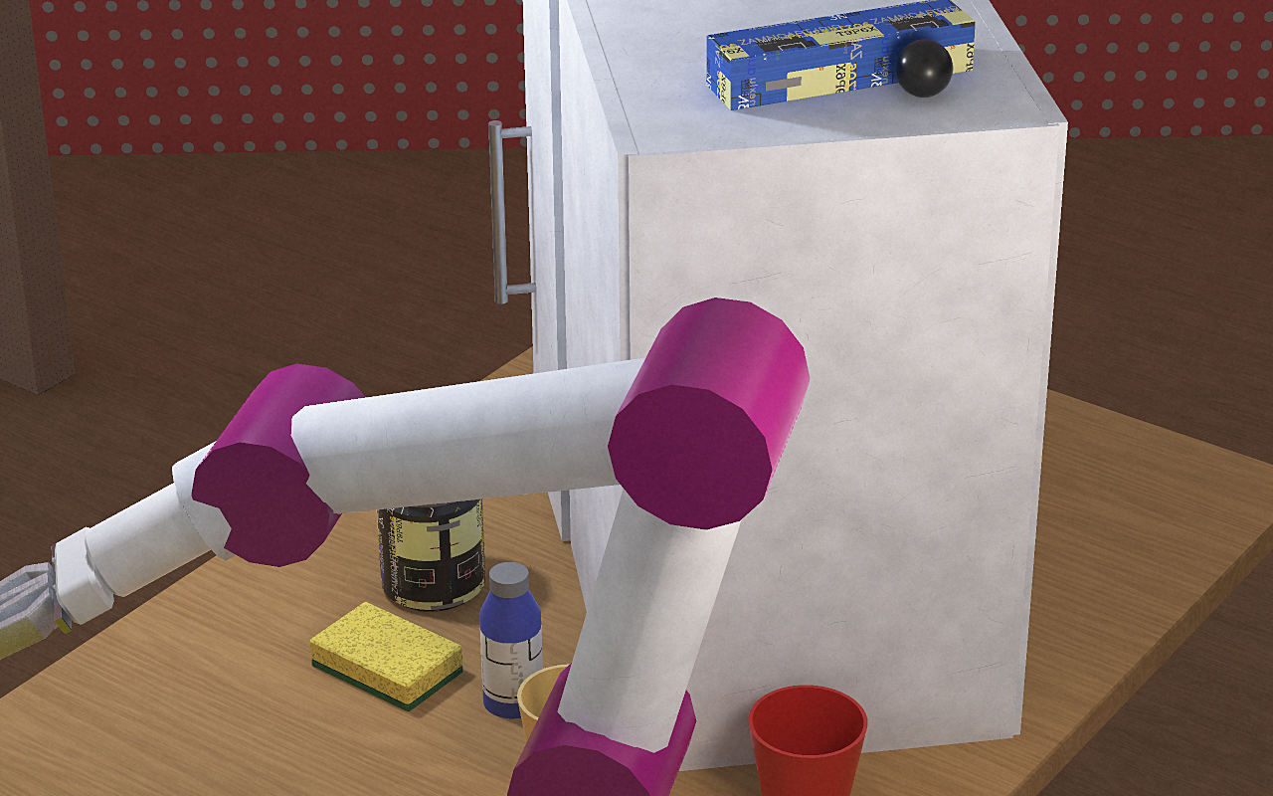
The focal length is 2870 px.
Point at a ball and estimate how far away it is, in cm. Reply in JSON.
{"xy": [924, 68], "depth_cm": 195.5}
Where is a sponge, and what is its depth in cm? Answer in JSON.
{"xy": [387, 656], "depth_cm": 226.0}
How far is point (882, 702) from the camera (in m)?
2.172
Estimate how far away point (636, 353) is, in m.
1.983
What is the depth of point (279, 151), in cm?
512.6
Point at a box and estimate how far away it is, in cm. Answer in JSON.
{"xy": [830, 52], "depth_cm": 196.9}
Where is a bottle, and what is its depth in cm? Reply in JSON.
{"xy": [508, 638], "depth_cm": 219.4}
